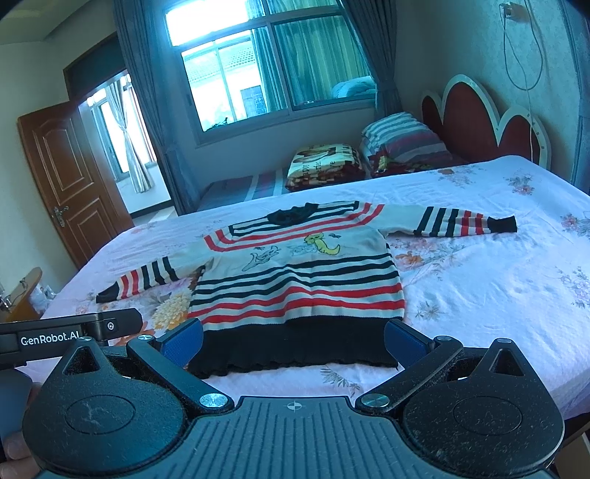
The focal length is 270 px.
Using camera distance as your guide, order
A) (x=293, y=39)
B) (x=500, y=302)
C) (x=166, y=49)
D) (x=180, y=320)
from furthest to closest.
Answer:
(x=293, y=39) > (x=166, y=49) > (x=180, y=320) > (x=500, y=302)

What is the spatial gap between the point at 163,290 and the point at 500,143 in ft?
5.53

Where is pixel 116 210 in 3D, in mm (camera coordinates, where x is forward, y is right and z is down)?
(2496, -1899, -481)

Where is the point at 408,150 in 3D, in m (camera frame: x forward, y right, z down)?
(1.540, 0.725, -0.662)

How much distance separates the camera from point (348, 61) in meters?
2.93

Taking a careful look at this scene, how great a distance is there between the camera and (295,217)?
2.604 feet

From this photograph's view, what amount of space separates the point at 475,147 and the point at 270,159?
1612 mm

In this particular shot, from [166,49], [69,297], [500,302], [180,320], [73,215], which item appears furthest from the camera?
[73,215]

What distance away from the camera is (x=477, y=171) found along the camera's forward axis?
2.650 feet

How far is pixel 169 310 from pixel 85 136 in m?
2.68

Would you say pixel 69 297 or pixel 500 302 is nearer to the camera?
pixel 500 302

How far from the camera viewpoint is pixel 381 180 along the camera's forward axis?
916 millimetres

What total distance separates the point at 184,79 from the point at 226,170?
93.2 centimetres

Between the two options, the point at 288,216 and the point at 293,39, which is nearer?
the point at 288,216

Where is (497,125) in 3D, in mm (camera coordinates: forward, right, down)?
(1068, 1119, -710)

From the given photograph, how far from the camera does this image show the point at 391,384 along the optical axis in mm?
64

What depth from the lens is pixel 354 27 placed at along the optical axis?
1584 millimetres

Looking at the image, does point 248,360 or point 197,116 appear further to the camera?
point 197,116

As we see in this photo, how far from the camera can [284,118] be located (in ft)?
6.90

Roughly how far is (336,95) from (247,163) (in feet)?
3.85

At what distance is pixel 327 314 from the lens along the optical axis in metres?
0.45

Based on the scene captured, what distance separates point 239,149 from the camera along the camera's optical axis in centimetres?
220.4

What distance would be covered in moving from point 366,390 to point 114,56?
294.8 centimetres
